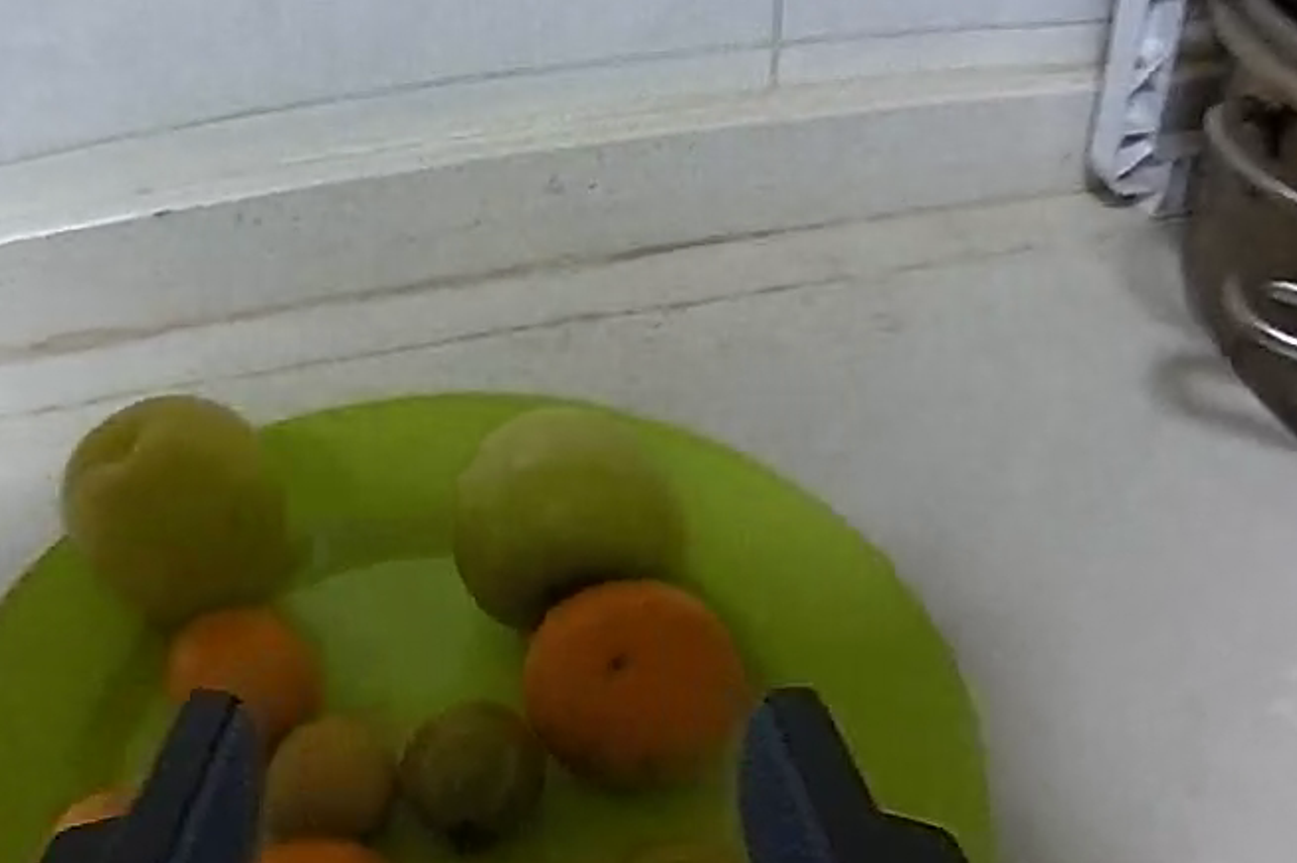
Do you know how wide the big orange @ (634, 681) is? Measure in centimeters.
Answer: 4 cm
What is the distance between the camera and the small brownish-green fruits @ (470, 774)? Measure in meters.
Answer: 0.22 m
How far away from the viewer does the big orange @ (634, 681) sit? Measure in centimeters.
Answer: 22 cm
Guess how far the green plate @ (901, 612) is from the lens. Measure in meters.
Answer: 0.25 m
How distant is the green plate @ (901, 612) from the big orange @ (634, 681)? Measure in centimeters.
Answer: 7 cm
